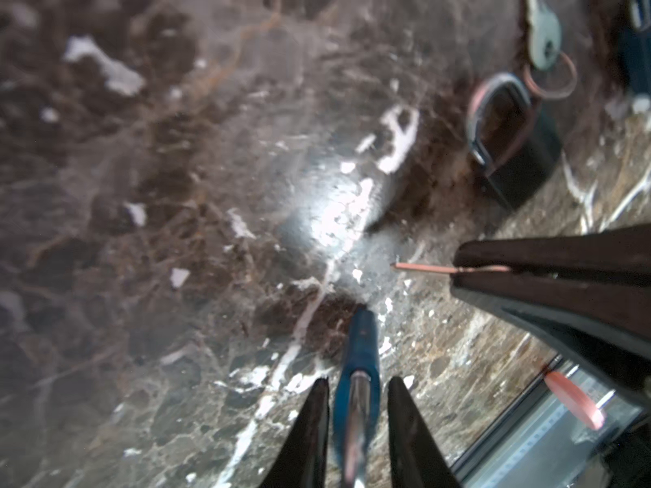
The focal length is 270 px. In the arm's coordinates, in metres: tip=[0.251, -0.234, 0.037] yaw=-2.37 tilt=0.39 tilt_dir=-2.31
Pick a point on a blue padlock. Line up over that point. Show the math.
Blue padlock: pixel (361, 338)
Spot straight below the gripper: (329, 337)
Error right in the image ≈ 0.006 m
Error up in the image ≈ 0.015 m
Image right, in the arm's axes = (cos(yaw), sin(yaw)) = (cos(-2.37), sin(-2.37)) = (-0.717, -0.697)
Image up, in the arm's axes = (-sin(yaw), cos(yaw)) = (0.697, -0.717)
Move = error right * image right + error up * image up = 0.006 * (-0.717, -0.697) + 0.015 * (0.697, -0.717) = (0.006, -0.015) m
New position = tip + move = (0.251, -0.234) + (0.006, -0.015) = (0.257, -0.249) m
Distance to move = sqrt(0.006^2 + (-0.015)^2) = 0.016 m
Lined up already (within 0.02 m)? 0.016 < 0.02, so yes
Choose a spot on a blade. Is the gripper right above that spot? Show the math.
Blade: pixel (422, 267)
Spot straight below the gripper: (329, 337)
Error right in the image ≈ 0.039 m
Error up in the image ≈ 0.028 m
Image right, in the arm's axes = (cos(yaw), sin(yaw)) = (cos(-2.37), sin(-2.37)) = (-0.717, -0.697)
Image up, in the arm's axes = (-sin(yaw), cos(yaw)) = (0.697, -0.717)
Move = error right * image right + error up * image up = 0.039 * (-0.717, -0.697) + 0.028 * (0.697, -0.717) = (-0.008, -0.047) m
New position = tip + move = (0.251, -0.234) + (-0.008, -0.047) = (0.243, -0.281) m
Distance to move = sqrt((-0.008)^2 + (-0.047)^2) = 0.048 m
Lined up (within 0.02 m)? 0.048 >= 0.02, so no
